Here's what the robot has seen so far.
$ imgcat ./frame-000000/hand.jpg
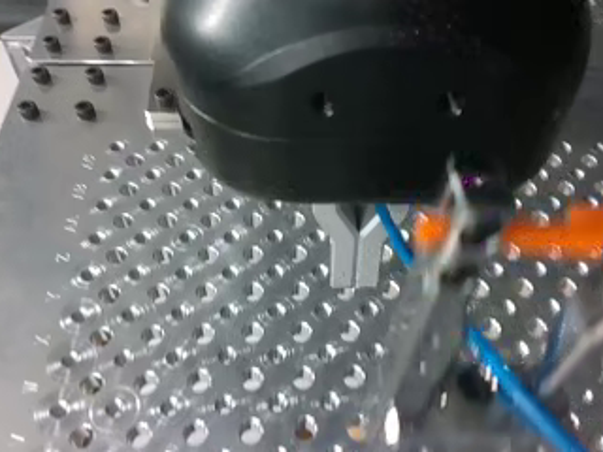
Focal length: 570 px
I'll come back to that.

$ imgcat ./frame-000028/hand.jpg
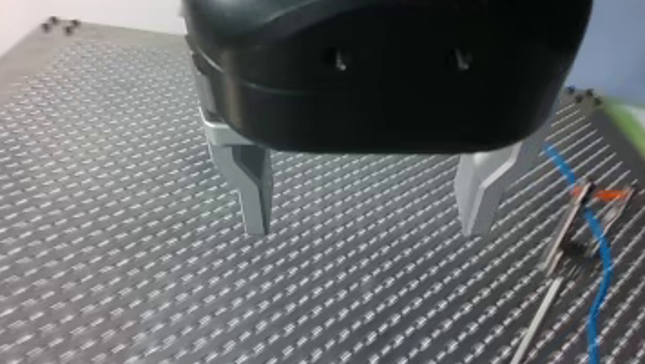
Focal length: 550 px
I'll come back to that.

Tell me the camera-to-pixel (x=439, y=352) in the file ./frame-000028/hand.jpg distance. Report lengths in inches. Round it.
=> Around 15 inches.
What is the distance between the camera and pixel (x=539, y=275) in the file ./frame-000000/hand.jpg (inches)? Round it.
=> 10 inches from the camera.
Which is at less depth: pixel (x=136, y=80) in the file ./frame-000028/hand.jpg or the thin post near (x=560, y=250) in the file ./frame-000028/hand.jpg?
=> That's the thin post near (x=560, y=250) in the file ./frame-000028/hand.jpg.
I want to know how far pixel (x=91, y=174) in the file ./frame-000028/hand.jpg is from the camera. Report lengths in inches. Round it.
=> Close to 20 inches.
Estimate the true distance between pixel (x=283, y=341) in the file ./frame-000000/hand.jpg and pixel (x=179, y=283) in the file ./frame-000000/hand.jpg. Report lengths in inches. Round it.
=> It's about 2 inches.
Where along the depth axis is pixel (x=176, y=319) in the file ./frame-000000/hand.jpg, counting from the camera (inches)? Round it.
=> Maybe 9 inches.
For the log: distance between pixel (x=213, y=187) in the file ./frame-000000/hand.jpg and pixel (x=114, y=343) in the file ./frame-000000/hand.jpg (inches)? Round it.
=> Roughly 4 inches.
